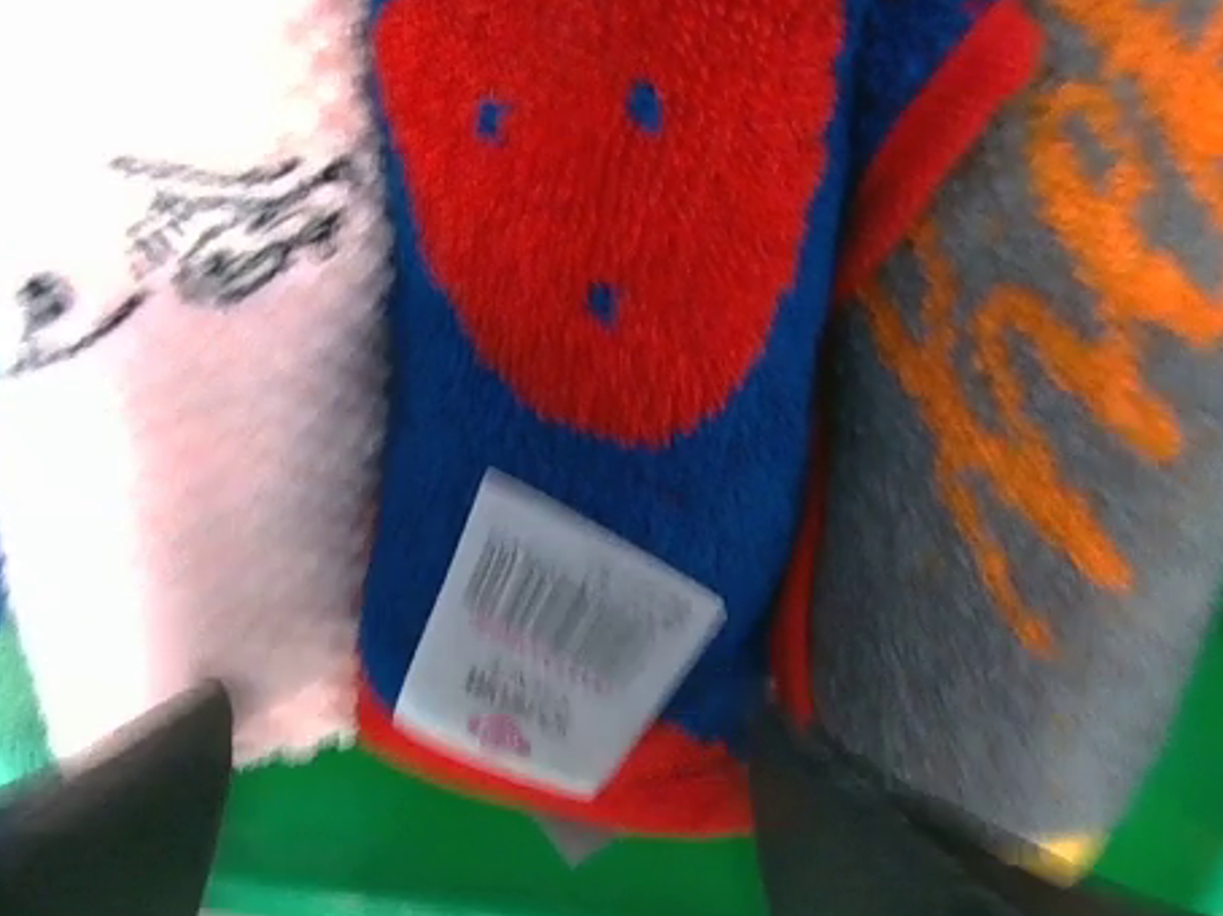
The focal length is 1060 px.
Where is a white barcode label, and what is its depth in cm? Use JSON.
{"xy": [561, 639], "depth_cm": 13.3}
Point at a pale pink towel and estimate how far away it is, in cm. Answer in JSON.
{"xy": [152, 154], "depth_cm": 10.7}
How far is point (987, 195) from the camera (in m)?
0.11
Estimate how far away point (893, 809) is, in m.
0.10
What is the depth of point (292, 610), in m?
0.14
